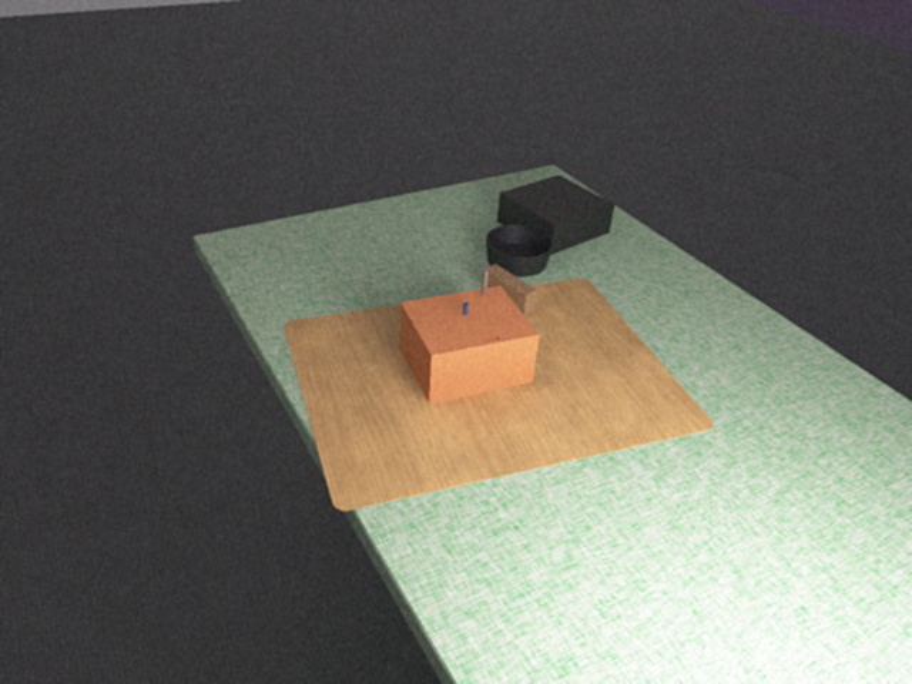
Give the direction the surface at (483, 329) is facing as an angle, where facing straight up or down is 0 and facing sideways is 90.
Approximately 1 deg
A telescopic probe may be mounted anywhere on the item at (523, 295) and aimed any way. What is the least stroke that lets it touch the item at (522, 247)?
Approximately 3 centimeters
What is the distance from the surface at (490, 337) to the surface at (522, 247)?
Approximately 32 centimeters
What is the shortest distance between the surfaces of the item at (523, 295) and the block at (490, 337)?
Approximately 5 centimeters
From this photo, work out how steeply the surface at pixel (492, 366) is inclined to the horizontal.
Approximately 90 deg
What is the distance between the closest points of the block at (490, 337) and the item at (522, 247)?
Approximately 13 centimeters
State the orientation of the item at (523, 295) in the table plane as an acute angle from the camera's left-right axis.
Approximately 49 deg
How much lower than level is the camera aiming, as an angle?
Approximately 37 deg
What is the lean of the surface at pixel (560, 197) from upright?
Approximately 90 deg
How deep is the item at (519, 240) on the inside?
Approximately 3 centimeters
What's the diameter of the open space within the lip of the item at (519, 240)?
Approximately 9 centimeters
